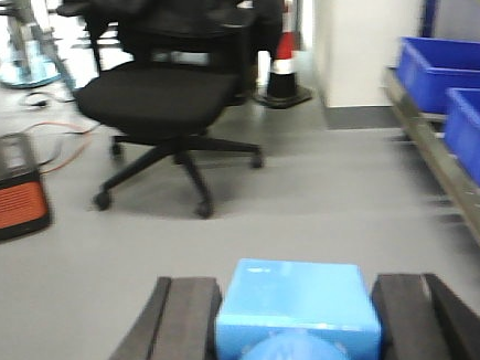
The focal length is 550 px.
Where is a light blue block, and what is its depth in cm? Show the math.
Position in the image: (274, 296)
Edges: (221, 308), (380, 336)
Size in pixels = sqrt((380 - 221)^2 + (336 - 308)^2) = 161 px
Real size ≈ 3.0 cm
Distance = focal length * real size / size in pixels = 550 * 3.0 / 161 = 10.2 cm
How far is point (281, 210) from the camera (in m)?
1.988
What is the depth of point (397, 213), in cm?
198.4
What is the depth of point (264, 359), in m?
0.095
